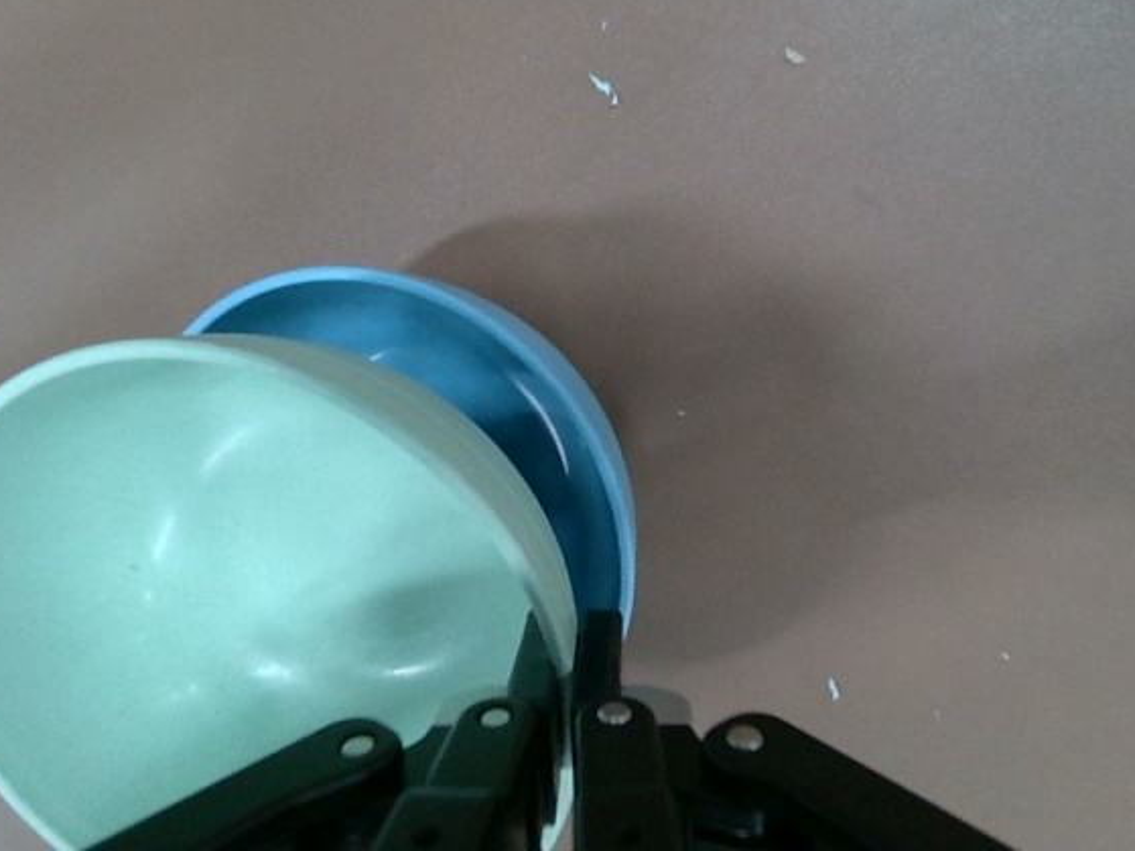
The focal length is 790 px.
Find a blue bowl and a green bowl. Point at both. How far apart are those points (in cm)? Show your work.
Blue bowl: at (465, 348), depth: about 22.4 cm
Green bowl: at (248, 541), depth: about 20.4 cm
Difference in the image plane: about 7.3 cm
Depth difference = 22.4 - 20.4 = 2.0 cm
Total distance = sqrt(difference in the image plane^2 + depth difference^2) = sqrt(7.3^2 + 2.0^2) = 7.6 cm
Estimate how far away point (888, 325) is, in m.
0.203
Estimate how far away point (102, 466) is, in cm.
17.4
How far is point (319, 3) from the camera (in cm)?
22.0
